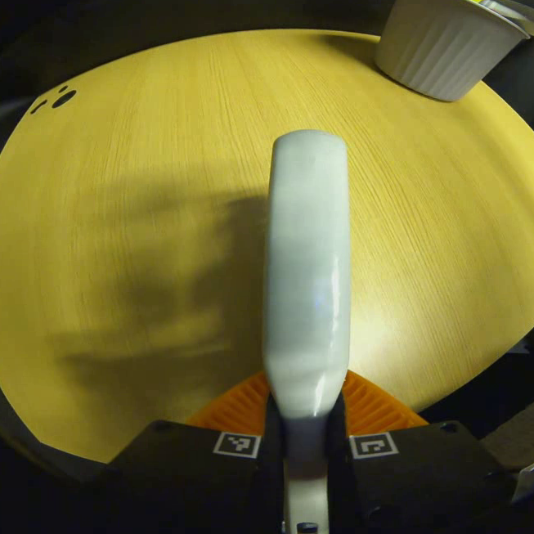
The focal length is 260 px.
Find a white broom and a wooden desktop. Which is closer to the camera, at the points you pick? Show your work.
White broom: pixel (307, 262), depth ≈ 10.5 cm
Wooden desktop: pixel (147, 197), depth ≈ 20.3 cm
Comparison: 10.5 < 20.3
Closer: white broom
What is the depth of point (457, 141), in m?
0.278
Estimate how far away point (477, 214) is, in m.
0.249
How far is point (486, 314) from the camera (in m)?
0.219
